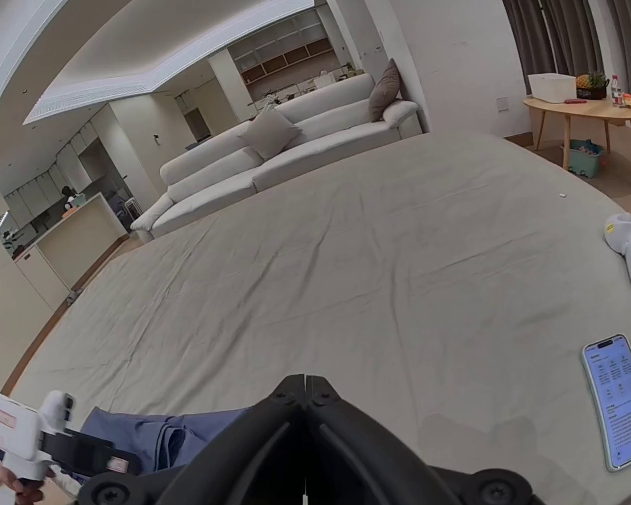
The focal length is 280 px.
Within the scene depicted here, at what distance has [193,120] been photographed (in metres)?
6.368

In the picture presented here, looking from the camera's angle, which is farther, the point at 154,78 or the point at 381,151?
the point at 154,78

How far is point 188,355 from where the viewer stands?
1.502 feet

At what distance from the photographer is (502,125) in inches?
61.48

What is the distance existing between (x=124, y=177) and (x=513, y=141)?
593.7 centimetres

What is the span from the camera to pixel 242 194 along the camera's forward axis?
6.964ft

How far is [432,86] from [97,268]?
15.824 feet

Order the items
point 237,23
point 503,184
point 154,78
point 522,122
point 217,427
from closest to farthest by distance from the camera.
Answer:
point 217,427
point 503,184
point 522,122
point 237,23
point 154,78

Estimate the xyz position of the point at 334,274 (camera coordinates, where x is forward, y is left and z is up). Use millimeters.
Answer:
(500, -34, -40)

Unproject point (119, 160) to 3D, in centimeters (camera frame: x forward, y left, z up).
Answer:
(432.2, 370.8, 179.2)

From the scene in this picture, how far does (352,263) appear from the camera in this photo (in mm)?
505

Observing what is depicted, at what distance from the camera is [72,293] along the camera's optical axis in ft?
8.942

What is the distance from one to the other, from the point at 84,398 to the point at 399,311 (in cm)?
70.2

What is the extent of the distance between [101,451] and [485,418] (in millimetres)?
423

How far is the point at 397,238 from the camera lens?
51.3 cm

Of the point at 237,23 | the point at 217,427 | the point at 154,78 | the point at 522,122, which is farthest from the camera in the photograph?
the point at 154,78

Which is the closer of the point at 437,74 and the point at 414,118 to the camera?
the point at 437,74

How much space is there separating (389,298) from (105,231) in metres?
5.050

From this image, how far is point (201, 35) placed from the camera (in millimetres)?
3866

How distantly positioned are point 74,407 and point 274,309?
557 millimetres

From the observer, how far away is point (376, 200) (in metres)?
0.672

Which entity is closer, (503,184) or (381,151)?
(503,184)

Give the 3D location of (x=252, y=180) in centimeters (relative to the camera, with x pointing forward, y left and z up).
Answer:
(210.5, 48.4, 55.9)
